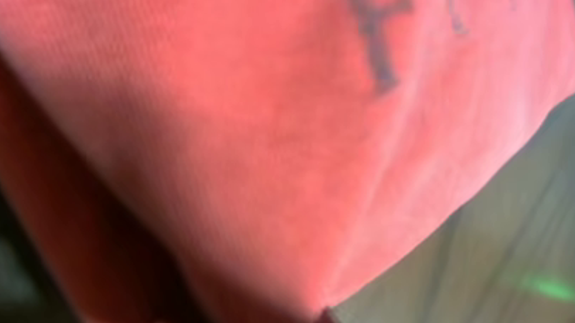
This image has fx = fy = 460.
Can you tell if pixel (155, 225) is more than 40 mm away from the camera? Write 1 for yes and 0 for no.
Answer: 1
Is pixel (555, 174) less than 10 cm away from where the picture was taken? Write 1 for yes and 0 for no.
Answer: 0
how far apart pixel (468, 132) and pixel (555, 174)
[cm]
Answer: Around 9.9 cm.
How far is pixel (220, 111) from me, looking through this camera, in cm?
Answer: Its depth is about 10.8 cm.
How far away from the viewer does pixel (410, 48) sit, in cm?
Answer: I'd estimate 15.5 cm.
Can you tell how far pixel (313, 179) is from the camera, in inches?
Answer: The depth is 4.9 in.
